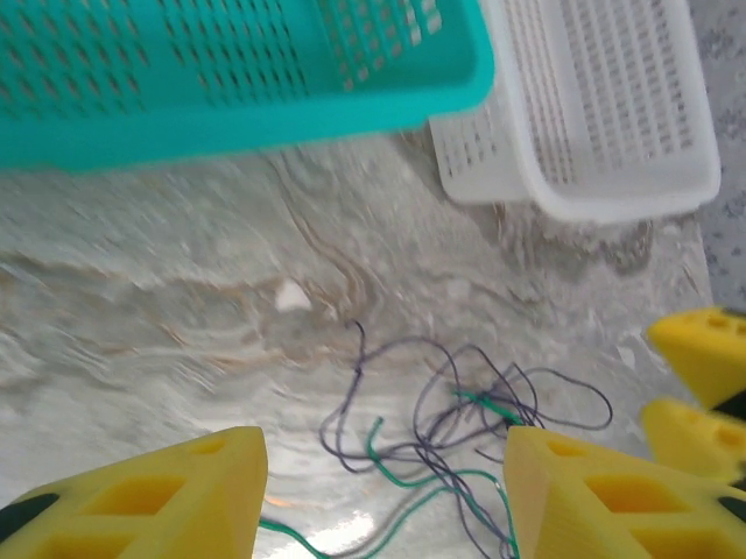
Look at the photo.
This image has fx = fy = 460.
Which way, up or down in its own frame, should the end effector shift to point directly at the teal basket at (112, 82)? up
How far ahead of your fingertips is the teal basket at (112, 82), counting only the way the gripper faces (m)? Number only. 0.18
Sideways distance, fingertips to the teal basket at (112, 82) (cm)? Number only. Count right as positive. -14
